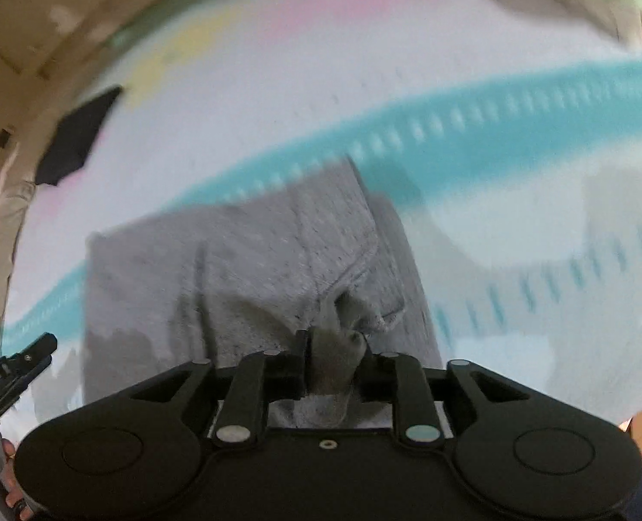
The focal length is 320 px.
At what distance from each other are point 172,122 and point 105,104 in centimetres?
33.3

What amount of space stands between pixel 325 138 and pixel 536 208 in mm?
169

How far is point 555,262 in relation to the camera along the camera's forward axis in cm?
15.5

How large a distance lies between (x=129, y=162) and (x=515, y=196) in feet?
1.431

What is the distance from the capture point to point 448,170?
0.662 ft

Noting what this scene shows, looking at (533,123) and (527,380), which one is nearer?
(527,380)

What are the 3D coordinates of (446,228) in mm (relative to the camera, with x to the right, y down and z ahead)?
(78, -20, 188)

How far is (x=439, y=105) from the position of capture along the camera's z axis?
223mm

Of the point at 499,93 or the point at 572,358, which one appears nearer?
the point at 572,358

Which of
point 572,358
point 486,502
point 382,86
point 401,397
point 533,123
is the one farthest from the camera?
point 382,86

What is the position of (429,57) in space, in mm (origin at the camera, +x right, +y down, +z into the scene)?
(100, -194, 245)

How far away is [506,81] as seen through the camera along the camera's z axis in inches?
8.25

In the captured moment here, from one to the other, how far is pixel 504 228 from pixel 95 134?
2.205ft

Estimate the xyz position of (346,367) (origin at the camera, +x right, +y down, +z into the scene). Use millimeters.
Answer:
(10, 41, 119)

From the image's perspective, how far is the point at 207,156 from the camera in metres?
0.295

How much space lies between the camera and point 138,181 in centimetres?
33.2

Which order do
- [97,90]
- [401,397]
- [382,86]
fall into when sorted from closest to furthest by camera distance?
[401,397] < [382,86] < [97,90]

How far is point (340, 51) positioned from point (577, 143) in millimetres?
247

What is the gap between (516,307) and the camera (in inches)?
6.12

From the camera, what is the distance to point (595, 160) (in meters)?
0.163

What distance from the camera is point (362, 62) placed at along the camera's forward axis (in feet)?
0.884

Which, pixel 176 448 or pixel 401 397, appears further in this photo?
pixel 401 397

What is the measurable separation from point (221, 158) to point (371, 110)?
145 millimetres
